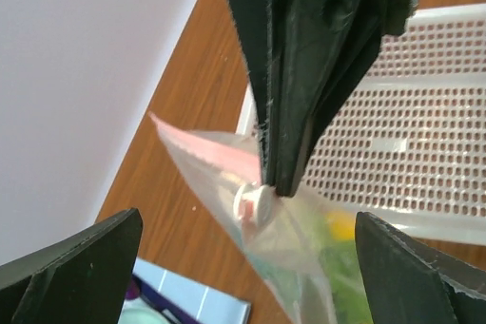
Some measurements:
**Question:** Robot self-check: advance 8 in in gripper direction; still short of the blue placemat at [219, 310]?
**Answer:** No

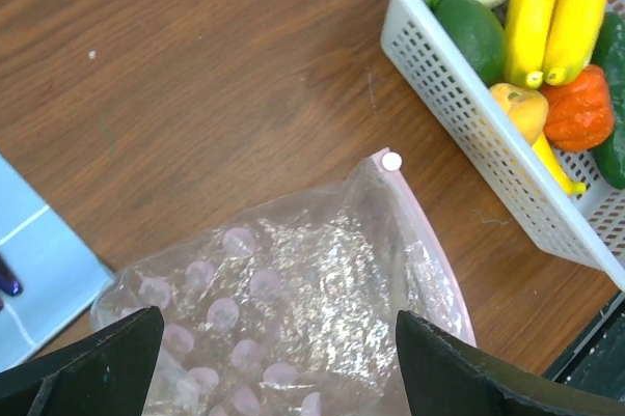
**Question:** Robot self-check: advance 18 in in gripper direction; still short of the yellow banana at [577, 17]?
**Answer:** No

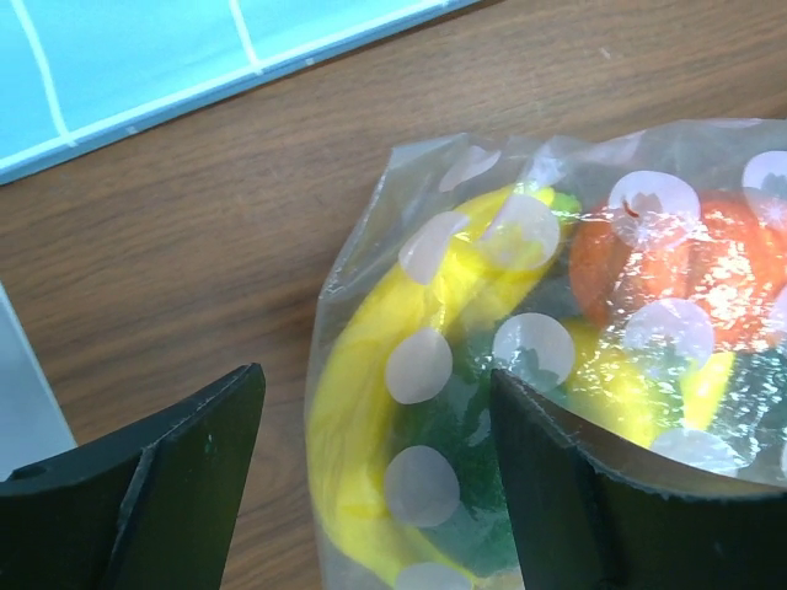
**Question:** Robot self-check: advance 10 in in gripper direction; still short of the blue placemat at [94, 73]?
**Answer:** No

